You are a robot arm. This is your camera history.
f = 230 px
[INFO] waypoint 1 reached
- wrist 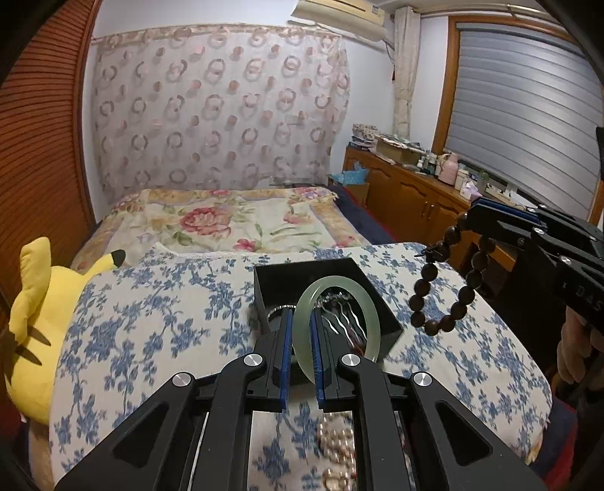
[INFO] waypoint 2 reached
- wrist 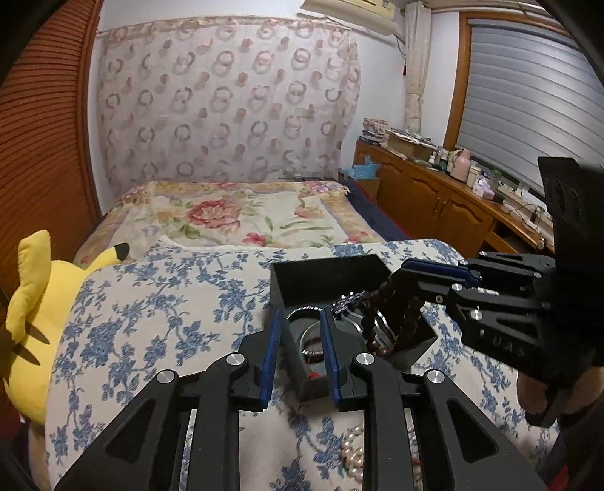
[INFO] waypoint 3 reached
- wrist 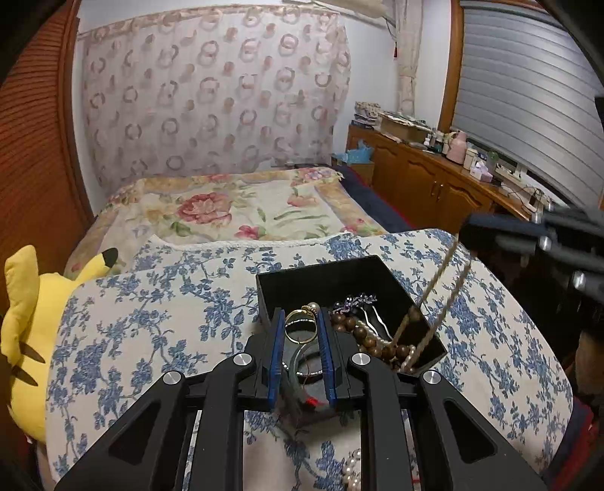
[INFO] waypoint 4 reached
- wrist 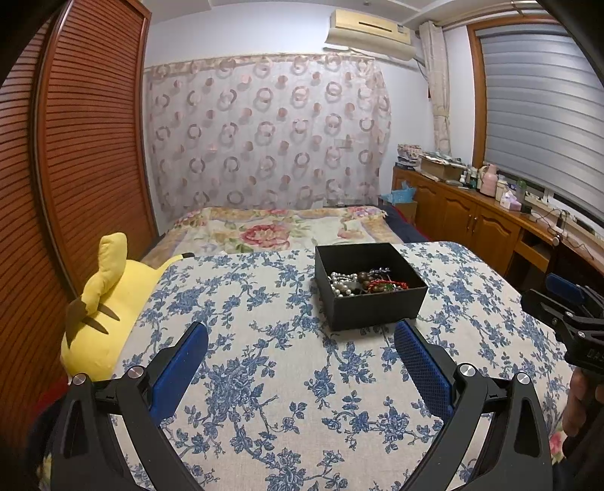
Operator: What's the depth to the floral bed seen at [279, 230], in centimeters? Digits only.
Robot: 125.0
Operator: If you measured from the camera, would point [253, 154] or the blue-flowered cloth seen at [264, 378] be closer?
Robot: blue-flowered cloth seen at [264, 378]
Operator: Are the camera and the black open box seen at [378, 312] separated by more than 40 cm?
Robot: no
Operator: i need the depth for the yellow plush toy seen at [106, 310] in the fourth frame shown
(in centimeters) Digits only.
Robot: 39.2
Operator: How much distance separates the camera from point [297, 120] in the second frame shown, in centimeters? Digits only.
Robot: 176.9
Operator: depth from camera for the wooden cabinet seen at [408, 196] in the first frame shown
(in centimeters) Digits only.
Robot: 152.0
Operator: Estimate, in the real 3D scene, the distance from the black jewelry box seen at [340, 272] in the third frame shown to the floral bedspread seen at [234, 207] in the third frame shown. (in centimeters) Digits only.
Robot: 84.0
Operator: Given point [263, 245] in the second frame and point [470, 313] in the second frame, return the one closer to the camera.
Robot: point [470, 313] in the second frame
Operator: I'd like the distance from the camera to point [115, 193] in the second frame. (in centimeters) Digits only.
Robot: 153.5
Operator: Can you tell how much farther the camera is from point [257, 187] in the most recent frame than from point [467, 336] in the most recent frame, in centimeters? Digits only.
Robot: 181.4
